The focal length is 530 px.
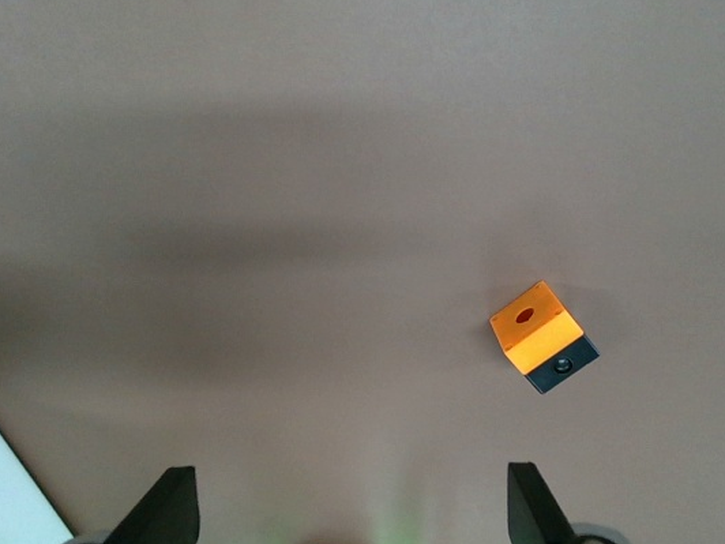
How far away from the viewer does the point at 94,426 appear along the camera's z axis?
62.5 centimetres

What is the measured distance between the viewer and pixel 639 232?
0.527m

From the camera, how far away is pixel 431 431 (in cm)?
62.3

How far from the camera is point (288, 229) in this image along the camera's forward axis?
0.533 metres

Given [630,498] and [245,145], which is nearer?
[245,145]

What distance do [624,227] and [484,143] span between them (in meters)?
0.172

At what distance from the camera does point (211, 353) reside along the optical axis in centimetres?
58.7

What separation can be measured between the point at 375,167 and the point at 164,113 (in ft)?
0.658

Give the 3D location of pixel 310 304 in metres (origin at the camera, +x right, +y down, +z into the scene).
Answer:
(-0.055, 0.035, 0.564)

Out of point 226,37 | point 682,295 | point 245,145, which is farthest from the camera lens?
point 682,295

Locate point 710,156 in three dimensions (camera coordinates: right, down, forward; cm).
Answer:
(34.0, -11.3, 49.6)

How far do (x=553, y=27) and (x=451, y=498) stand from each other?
1.794ft

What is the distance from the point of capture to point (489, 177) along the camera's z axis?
0.510 metres

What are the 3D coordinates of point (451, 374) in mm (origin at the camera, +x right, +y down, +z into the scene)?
(101, 116, 593)

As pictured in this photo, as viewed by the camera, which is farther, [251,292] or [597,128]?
[251,292]

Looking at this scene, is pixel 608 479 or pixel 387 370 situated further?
pixel 608 479

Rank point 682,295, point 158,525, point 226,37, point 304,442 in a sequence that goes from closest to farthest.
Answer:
point 158,525, point 226,37, point 682,295, point 304,442

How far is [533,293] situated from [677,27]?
0.275 m

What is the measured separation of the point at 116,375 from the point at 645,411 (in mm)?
615

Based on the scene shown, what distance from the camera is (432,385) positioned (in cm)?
59.9

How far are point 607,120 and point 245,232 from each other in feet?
1.198

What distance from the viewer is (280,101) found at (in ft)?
1.599

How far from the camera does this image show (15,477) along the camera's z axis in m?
0.625
